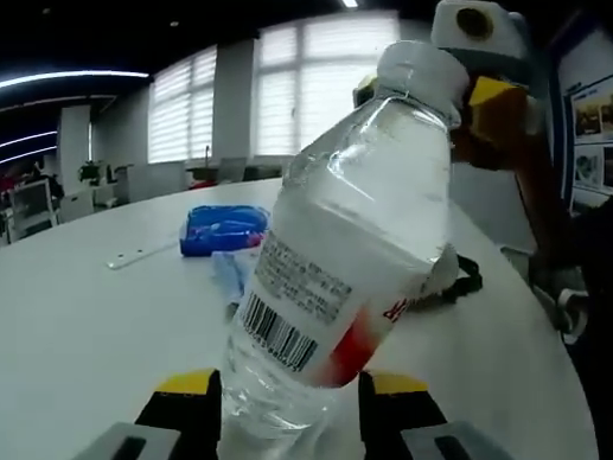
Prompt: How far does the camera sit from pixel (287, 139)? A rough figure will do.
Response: 267 cm

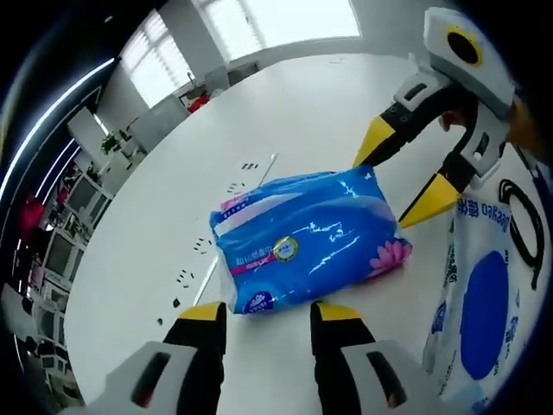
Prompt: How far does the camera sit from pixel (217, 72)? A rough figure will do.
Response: 139 cm

